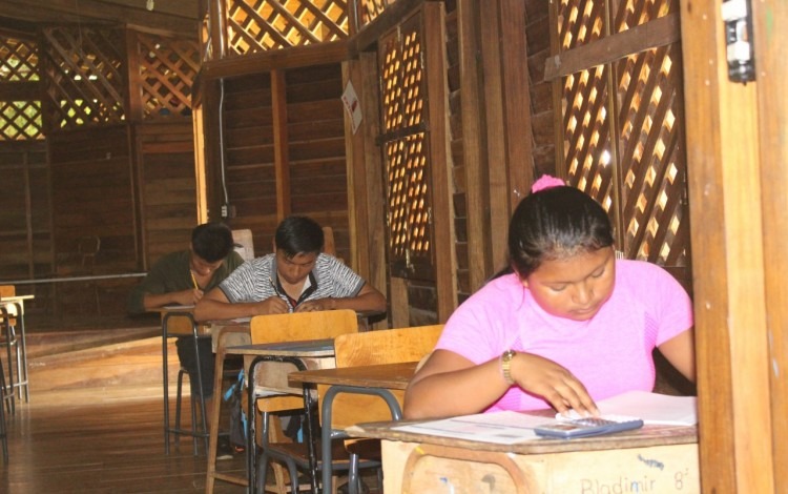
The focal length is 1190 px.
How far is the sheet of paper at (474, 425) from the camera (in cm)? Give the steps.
Edges: (392, 428), (538, 427)
Actual size ≈ 19.6 cm
Size in the image = sqrt((538 - 392)^2 + (428 - 427)^2) = 146 px
Distance = focal length * actual size / size in the image = 1190 * 19.6 / 146 = 159.8 cm
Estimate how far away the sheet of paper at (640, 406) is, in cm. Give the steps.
Edges: (596, 403), (696, 413)
Actual size ≈ 14.7 cm
Size in the image = sqrt((696 - 596)^2 + (413 - 403)^2) = 100 px
Distance = focal length * actual size / size in the image = 1190 * 14.7 / 100 = 174.9 cm
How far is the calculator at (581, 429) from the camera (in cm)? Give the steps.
Edges: (534, 433), (643, 421)
Actual size ≈ 13.9 cm
Size in the image = sqrt((643 - 534)^2 + (433 - 421)^2) = 110 px
Distance = focal length * actual size / size in the image = 1190 * 13.9 / 110 = 150.4 cm
